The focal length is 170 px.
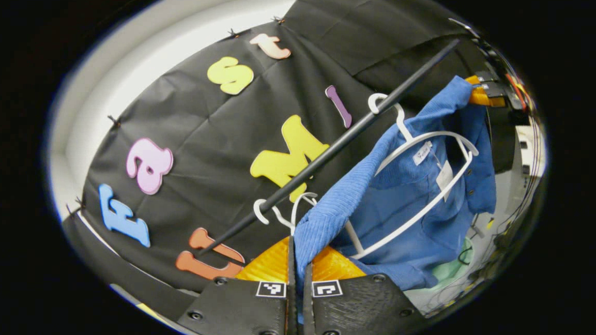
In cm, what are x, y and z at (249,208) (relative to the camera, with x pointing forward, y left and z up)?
(59.4, 18.3, -17.6)

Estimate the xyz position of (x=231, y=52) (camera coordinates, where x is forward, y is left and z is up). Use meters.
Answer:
(0.561, 0.321, 0.622)

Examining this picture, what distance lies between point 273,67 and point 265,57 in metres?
0.084

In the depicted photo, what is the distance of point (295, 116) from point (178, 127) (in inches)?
19.11

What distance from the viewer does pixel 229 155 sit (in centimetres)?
56.7

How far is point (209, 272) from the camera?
494 mm

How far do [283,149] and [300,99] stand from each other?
0.284 m

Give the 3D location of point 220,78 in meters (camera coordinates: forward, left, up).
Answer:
(0.546, 0.327, 0.422)

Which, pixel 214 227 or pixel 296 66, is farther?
pixel 296 66

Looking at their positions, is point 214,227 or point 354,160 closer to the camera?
point 214,227

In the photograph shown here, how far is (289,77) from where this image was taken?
0.680m

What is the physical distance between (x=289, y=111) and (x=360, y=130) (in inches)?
21.42

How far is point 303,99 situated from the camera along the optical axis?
0.711 meters

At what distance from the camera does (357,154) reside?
0.821 meters

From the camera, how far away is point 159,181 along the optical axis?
0.446 metres

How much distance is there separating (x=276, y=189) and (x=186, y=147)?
393mm

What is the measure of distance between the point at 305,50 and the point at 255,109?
56.5 cm

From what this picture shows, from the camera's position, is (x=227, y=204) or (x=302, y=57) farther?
(x=302, y=57)

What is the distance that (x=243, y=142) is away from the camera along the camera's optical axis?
23.28 inches

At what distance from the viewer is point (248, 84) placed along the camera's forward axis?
602 millimetres

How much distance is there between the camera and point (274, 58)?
65.0 cm
